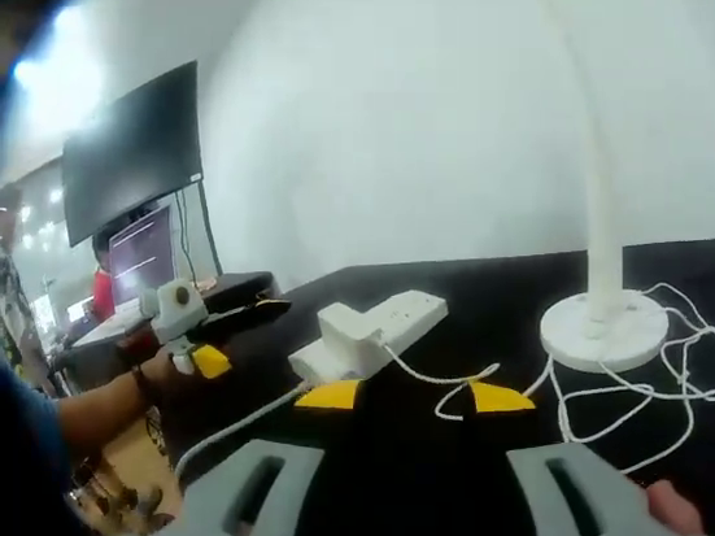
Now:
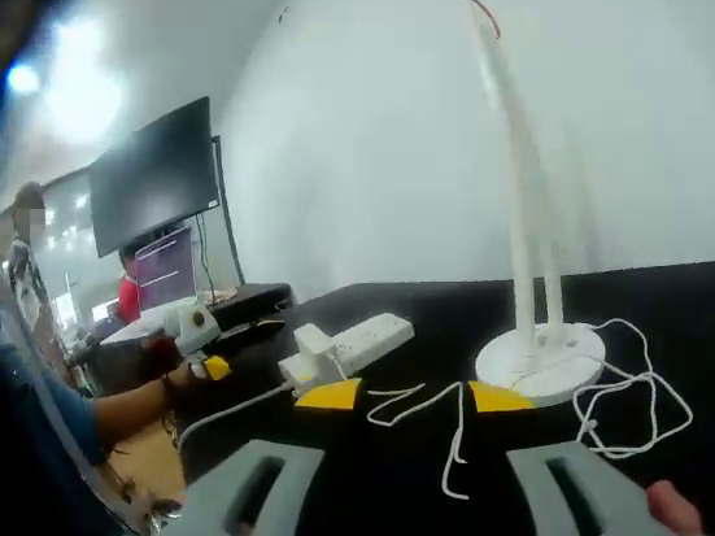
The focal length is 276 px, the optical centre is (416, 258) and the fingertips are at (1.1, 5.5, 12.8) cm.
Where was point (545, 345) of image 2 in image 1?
[610, 310]
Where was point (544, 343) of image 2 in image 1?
[608, 307]
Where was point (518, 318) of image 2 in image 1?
[591, 281]
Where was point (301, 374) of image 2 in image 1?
[327, 368]
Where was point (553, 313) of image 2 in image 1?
[615, 279]
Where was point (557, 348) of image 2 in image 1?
[620, 312]
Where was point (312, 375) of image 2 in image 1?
[343, 368]
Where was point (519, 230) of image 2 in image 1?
[597, 193]
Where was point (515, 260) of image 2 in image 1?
[591, 222]
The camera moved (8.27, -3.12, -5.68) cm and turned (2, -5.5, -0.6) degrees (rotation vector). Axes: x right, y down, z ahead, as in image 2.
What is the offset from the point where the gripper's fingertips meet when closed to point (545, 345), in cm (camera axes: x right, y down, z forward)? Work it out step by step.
In image 1: (610, 310)
Lens distortion: too large to triangulate
Estimated depth: about 27.0 cm
Right of the camera: about 14.3 cm
Down from the camera: about 9.7 cm
Offset = (right, down, depth) - fingertips = (14.3, 9.7, 27.0) - (1.1, 5.5, 12.8) = (13.2, 4.2, 14.2) cm
Would the fingertips close on that exact spot? no
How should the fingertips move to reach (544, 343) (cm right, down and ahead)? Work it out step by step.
In image 1: (608, 307)
Lens distortion: too large to triangulate
Estimated depth: about 27.5 cm
Right of the camera: about 14.4 cm
Down from the camera: about 9.5 cm
Offset = (right, down, depth) - fingertips = (14.4, 9.5, 27.5) - (1.1, 5.5, 12.8) = (13.3, 4.0, 14.7) cm
Would the fingertips close on that exact spot? no
